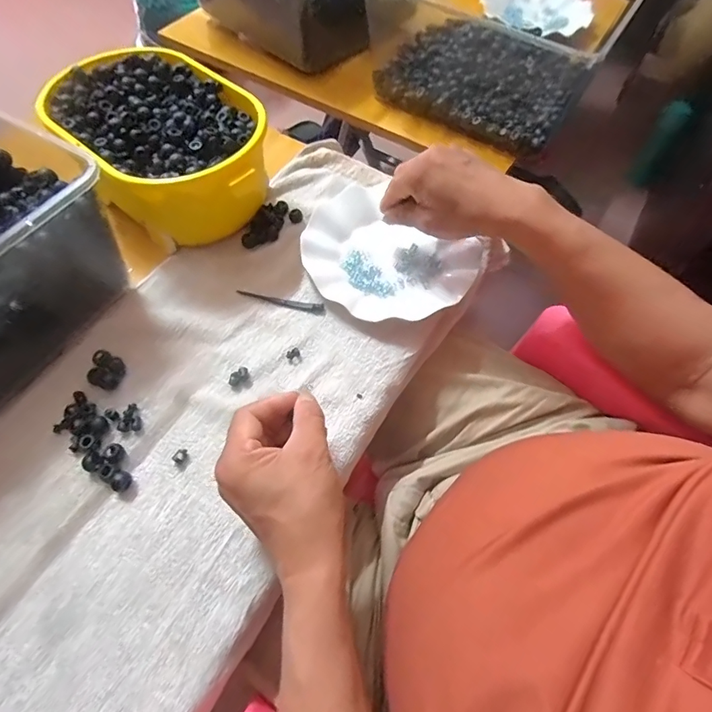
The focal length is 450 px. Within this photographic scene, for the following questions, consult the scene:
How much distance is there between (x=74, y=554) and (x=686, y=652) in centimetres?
38.8

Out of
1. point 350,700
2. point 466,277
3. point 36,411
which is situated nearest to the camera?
point 350,700

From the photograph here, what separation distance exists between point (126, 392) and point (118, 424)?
0.030 meters

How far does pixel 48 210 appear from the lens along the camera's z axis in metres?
0.323

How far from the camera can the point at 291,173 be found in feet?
1.774

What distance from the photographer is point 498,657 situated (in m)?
0.242

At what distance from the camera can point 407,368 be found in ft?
1.409

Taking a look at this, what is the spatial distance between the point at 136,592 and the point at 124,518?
5.6 centimetres

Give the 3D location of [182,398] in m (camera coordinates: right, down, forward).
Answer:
(-0.156, 0.038, 0.402)

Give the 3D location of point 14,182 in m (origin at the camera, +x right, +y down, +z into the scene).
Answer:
(-0.308, -0.156, 0.402)

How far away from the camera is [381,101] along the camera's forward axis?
64.2cm

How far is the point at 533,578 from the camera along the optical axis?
25.5 cm

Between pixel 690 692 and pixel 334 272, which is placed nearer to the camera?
pixel 690 692

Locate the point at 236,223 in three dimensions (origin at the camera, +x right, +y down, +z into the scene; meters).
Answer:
(-0.120, -0.134, 0.449)

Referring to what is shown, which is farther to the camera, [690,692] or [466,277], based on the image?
[466,277]

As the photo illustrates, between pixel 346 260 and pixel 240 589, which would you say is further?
pixel 346 260

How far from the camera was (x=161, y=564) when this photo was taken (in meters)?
0.335

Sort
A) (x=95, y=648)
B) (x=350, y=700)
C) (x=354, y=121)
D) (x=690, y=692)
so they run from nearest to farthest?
1. (x=690, y=692)
2. (x=350, y=700)
3. (x=95, y=648)
4. (x=354, y=121)

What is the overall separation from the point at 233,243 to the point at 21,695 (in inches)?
16.01

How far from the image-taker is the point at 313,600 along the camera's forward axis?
0.263 meters

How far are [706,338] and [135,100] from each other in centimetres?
58.2

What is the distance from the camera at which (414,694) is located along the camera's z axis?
0.269m

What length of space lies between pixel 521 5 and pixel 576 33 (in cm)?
13.0
